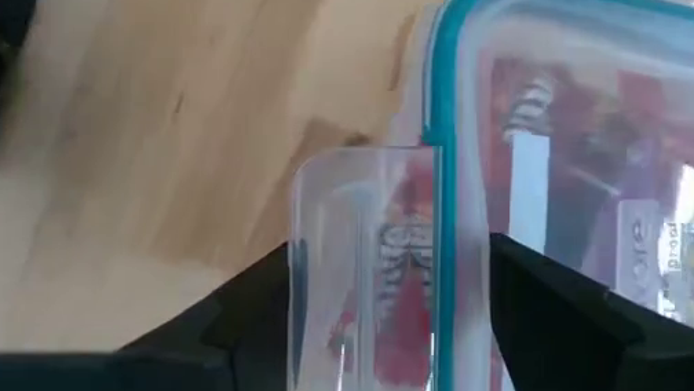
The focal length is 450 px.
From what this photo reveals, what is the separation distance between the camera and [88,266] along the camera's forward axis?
17.1 centimetres

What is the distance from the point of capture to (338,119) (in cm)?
19.3

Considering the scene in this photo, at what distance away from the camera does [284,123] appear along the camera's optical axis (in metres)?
0.19

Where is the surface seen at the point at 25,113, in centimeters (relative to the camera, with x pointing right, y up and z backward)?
(-11.6, 3.0, -16.2)

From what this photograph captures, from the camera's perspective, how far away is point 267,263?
8.8 centimetres

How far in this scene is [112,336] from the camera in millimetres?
174

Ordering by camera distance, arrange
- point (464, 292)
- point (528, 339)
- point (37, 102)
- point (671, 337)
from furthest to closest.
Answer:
point (37, 102) → point (464, 292) → point (528, 339) → point (671, 337)

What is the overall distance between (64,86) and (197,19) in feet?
0.18

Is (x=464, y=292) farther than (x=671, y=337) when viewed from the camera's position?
Yes

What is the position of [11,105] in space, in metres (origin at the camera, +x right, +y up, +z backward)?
(-0.120, 0.032, -0.161)

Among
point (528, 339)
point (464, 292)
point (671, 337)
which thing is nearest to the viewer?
point (671, 337)

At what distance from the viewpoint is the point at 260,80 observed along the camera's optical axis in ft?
0.60

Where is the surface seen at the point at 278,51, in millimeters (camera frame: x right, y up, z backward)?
(-28, 60, -185)

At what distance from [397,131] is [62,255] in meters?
0.14

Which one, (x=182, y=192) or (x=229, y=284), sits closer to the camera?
(x=229, y=284)

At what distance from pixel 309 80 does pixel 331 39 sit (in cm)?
2.1

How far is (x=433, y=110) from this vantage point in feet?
0.37

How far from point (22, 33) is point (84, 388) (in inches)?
6.58

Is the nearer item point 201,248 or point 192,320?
point 192,320

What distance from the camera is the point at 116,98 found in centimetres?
17.0

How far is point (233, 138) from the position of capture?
0.18 m

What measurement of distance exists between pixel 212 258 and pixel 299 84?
0.08 m

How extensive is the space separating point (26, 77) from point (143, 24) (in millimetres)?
45
